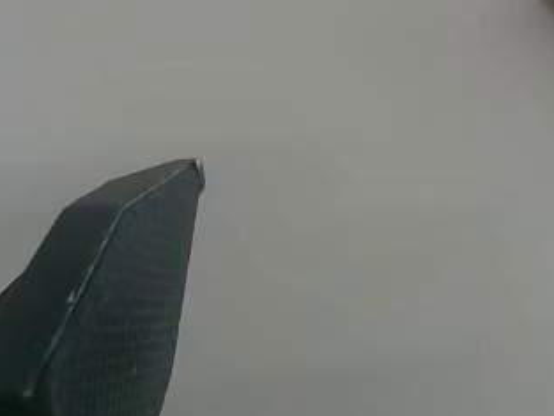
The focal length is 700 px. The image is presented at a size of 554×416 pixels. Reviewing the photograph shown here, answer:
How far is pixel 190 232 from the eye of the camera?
99 millimetres

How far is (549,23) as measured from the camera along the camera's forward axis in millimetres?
205

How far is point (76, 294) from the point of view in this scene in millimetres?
66

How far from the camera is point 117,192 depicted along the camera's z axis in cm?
8.3

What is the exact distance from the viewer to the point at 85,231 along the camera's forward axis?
0.242 ft
